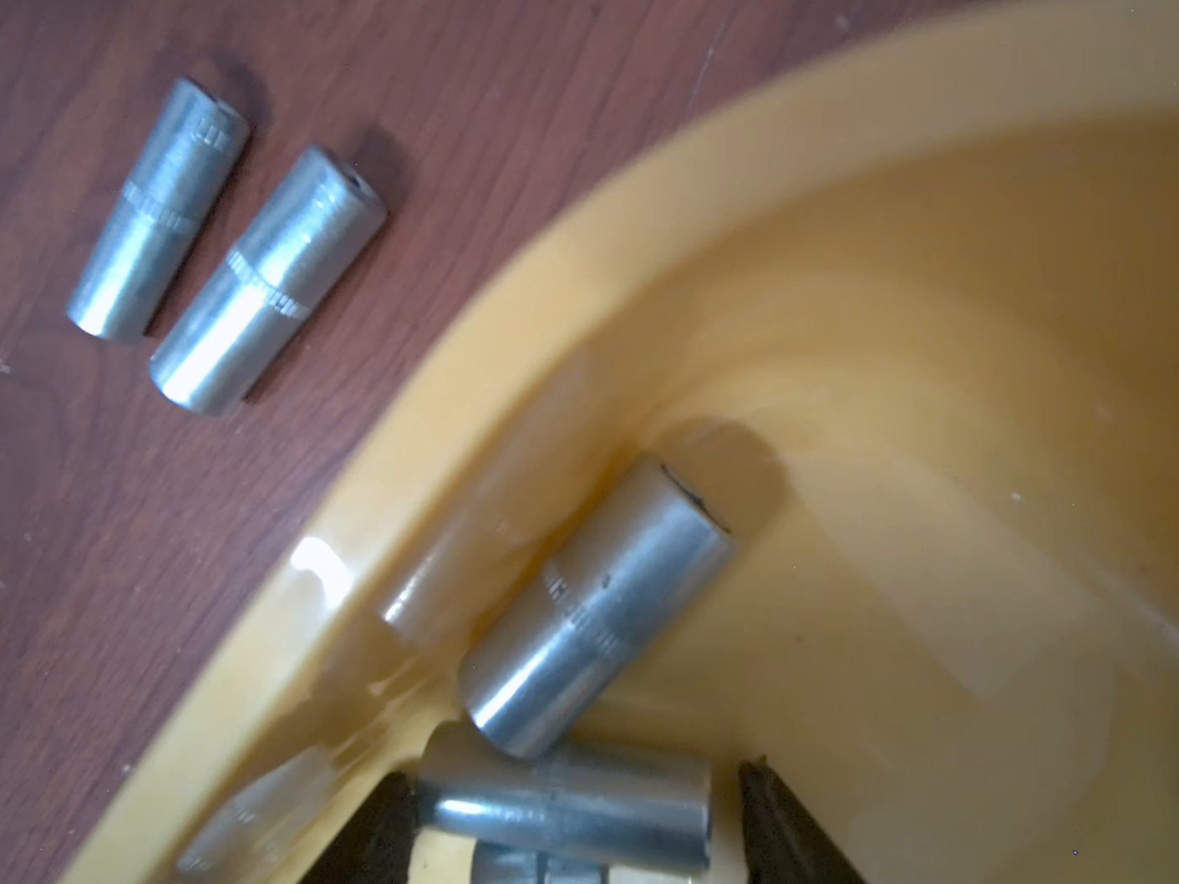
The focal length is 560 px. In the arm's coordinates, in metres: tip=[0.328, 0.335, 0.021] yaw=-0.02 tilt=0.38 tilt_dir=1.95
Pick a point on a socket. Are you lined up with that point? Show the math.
Socket: pixel (562, 819)
Where the gripper would land: (592, 809)
Gap right in the image ≈ -0.004 m
Gap up in the image ≈ 0.003 m
Image right, in the arm's axes = (cos(yaw), sin(yaw)) = (cos(-0.02), sin(-0.02)) = (1.000, -0.020)
Image up, in the arm's axes = (-sin(yaw), cos(yaw)) = (0.020, 1.000)
Move = gap right × image right + gap up × image up = -0.004 × (1.000, -0.020) + 0.003 × (0.020, 1.000) = (-0.004, 0.003) m
New position = tip + move = (0.328, 0.335) + (-0.004, 0.003) = (0.324, 0.338) m
Distance to move = √((-0.004)² + 0.003²) = 0.005 m
Lined up (within 0.02 m)? 0.005 < 0.02, so yes
